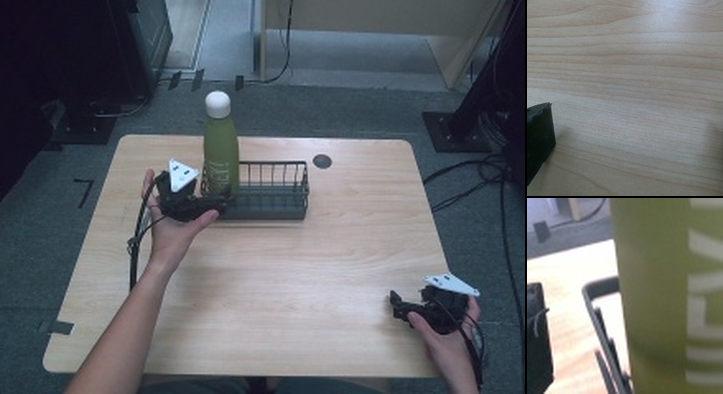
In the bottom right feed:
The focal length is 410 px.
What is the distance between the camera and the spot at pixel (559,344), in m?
Estimated at 0.313 m.

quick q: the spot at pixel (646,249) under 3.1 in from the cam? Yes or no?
No

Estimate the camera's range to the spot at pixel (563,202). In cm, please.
Somewhere near 172.2 cm.

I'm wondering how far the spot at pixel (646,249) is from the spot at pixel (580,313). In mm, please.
roughly 218 mm

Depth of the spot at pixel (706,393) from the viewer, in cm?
14.9 cm, roughly.

